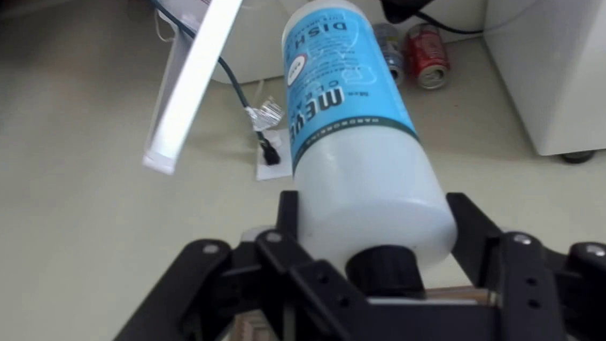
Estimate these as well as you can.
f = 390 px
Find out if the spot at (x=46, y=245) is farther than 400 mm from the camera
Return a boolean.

true

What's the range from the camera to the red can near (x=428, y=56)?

around 67.7 cm

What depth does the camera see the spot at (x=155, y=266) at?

around 66.8 cm

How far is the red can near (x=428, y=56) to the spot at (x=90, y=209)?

around 71.0 cm

